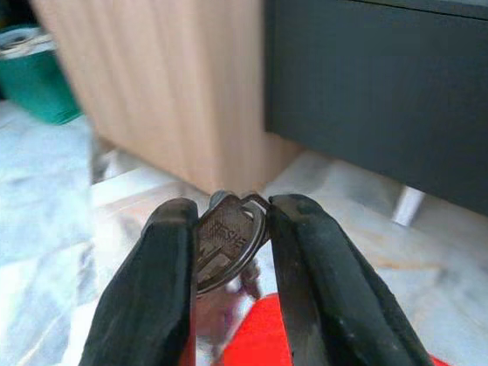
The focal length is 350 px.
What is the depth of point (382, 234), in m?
0.881
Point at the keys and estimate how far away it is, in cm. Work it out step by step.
Location: (226, 243)
Edge pixels: (229, 280), (234, 194)
Size in the image = √((234 − 229)² + (280 − 194)²) = 86 px
Physical size ≈ 2.6 cm
Distance = focal length × physical size ÷ size in the image = 350 × 2.6 ÷ 86 = 10.6 cm
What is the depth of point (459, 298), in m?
0.768
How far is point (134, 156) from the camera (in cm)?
118.0
